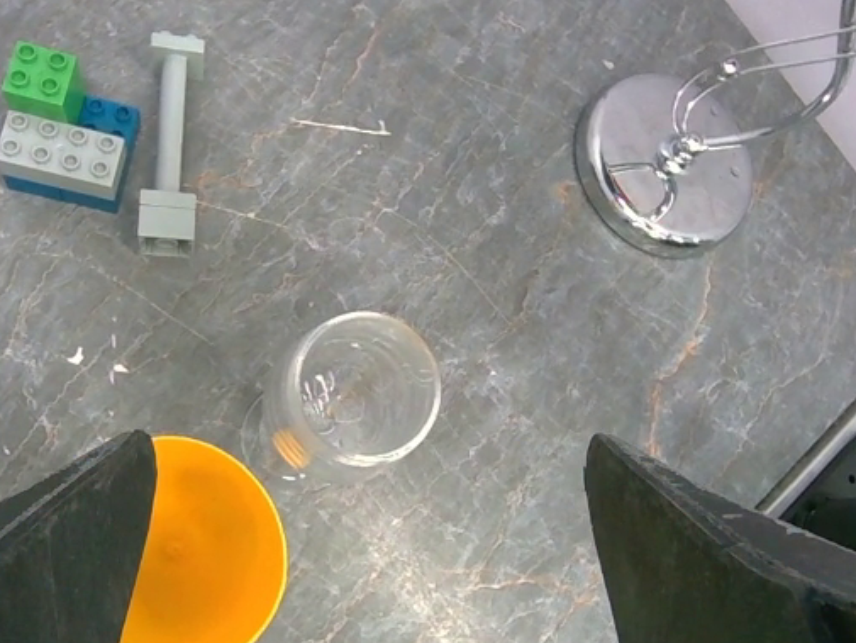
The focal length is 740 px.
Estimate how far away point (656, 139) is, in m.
0.55
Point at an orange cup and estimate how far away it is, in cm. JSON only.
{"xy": [194, 631], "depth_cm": 27.1}
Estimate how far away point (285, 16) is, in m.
0.51
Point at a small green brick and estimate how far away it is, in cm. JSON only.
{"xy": [44, 92], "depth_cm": 39.2}
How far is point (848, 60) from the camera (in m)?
0.42
